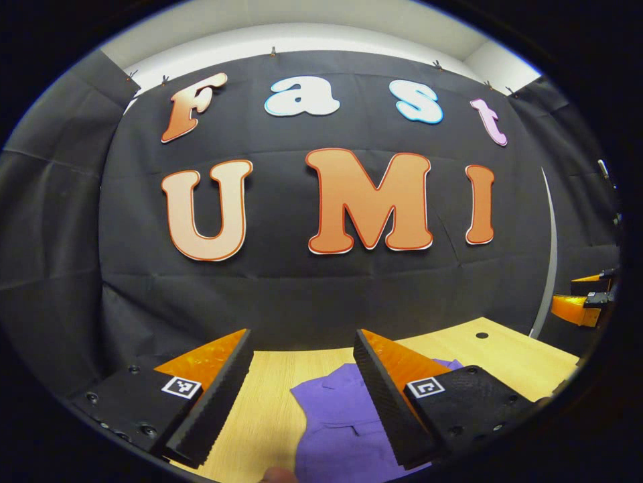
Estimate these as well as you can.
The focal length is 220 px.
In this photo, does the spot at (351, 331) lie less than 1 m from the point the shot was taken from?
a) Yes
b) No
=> a
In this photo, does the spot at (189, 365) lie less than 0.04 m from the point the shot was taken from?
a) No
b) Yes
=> a
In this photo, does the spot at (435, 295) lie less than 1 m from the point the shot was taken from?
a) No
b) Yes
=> b
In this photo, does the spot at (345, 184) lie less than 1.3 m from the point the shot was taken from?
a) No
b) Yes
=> b
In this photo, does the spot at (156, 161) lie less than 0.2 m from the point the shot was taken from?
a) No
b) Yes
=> a
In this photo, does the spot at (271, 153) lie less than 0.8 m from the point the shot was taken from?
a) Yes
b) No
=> a
